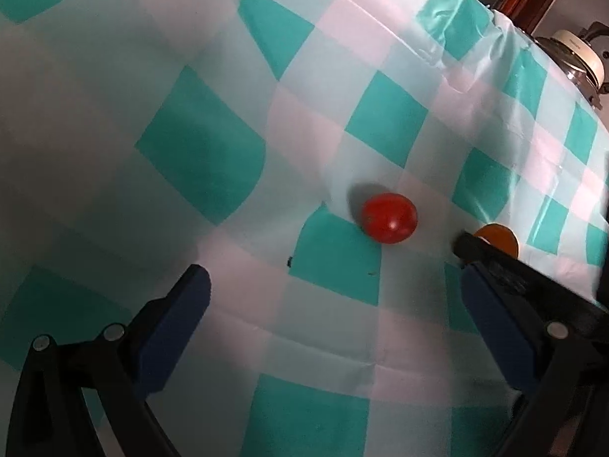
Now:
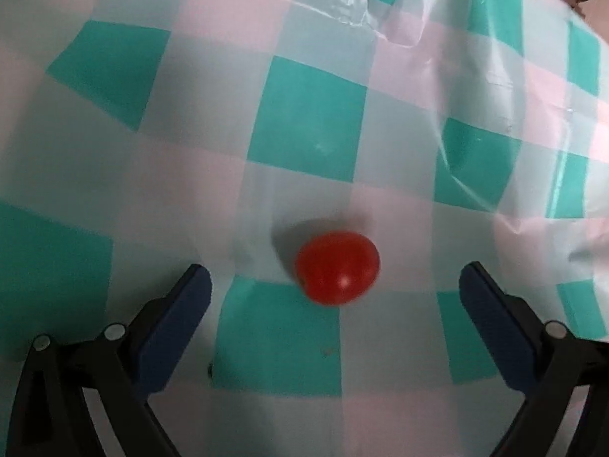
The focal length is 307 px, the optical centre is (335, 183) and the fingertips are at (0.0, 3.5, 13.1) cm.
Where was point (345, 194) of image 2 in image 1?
[398, 174]
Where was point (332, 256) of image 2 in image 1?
[393, 206]
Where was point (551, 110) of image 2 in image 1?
[546, 163]
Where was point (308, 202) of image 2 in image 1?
[375, 172]
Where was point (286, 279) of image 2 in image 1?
[350, 219]
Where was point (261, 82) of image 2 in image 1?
[365, 84]
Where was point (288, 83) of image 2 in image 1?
[381, 91]
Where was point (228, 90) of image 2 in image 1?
[344, 81]
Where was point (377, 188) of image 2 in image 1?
[418, 178]
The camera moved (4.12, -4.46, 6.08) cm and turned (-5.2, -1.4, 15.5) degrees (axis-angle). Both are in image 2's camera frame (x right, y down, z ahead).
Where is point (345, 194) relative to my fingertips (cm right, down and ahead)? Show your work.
Match in image 1: (398, 174)
Lens distortion: small
With the camera's turn undone = (398, 174) rotated by (5.2, 1.4, -15.5) degrees = (398, 128)
Disparity in y = 128 - 194 = -66 px
Pixels from centre = 128 - 183 = -55 px
Depth = (focal length × move down - pixels from centre × move ahead) / disparity = (307 × (-4.46) - (-55) × 6.08) / (-66) = (-1369.22 - (-334.4)) / (-66) = -1034.82 / (-66) = 15.7 cm
Right of the camera = (x - centre x) × depth / focal length = (345 - 335) × 15.7 / 307 = 0.5 cm
Down from the camera = (y - centre y) × depth / focal length = (194 - 183) × 15.7 / 307 = 0.6 cm
Offset = (right, down, depth) - fingertips = (0.5, 0.6, 15.7) - (0.0, 3.5, 13.1) = (0.5, -2.9, 2.6) cm
Between the fingers? no
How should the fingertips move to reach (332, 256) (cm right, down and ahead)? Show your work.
Match in image 1: (393, 206)
Lens distortion: small
With the camera's turn undone = (393, 206) rotated by (5.2, 1.4, -15.5) degrees = (401, 161)
Disparity in y = 161 - 256 = -95 px
Pixels from centre = 161 - 183 = -22 px
Depth = (focal length × move down - pixels from centre × move ahead) / disparity = (307 × (-4.46) - (-22) × 6.08) / (-95) = (-1369.22 - (-133.76)) / (-95) = -1235.46 / (-95) = 13.0 cm
Right of the camera = (x - centre x) × depth / focal length = (332 - 335) × 13.0 / 307 = -0.1 cm
Down from the camera = (y - centre y) × depth / focal length = (256 - 183) × 13.0 / 307 = 3.1 cm
Offset = (right, down, depth) - fingertips = (-0.1, 3.1, 13.0) - (0.0, 3.5, 13.1) = (-0.1, -0.4, -0.1) cm
Between the fingers? yes
